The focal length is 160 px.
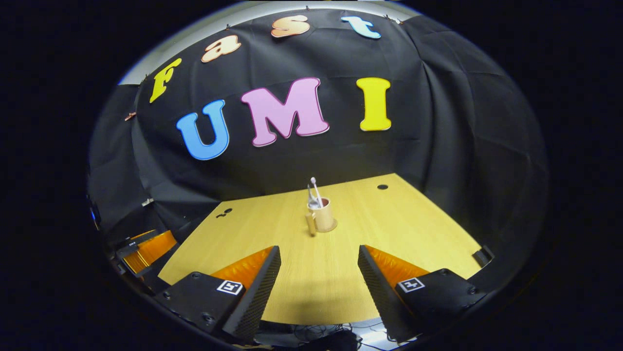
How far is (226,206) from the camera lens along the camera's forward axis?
0.85 meters

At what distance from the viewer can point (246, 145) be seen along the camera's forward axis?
0.70 m

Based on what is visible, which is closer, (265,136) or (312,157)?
(265,136)

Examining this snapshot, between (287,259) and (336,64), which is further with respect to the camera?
(336,64)

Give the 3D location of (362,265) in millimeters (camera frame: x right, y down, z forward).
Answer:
(48, 92, 122)

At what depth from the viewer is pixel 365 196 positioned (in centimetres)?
67.6

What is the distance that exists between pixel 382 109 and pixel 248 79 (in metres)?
0.66

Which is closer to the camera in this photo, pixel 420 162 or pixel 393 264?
pixel 393 264

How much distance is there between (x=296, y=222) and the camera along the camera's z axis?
1.961 ft

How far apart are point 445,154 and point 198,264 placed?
1.23m

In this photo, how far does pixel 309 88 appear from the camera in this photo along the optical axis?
59.0 cm

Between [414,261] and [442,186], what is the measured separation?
0.58 m

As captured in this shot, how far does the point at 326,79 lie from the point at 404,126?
0.49 m

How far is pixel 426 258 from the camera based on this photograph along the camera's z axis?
0.28 metres

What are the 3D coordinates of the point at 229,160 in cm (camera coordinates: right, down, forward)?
(-42.5, -11.6, 72.6)

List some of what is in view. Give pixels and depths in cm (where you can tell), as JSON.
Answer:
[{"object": "round coaster", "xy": [329, 228], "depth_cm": 52.5}, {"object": "wooden desktop", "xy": [311, 263], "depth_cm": 38.4}, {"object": "toothbrush", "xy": [315, 190]}]

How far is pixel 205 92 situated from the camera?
52.7cm

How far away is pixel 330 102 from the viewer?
0.63 m
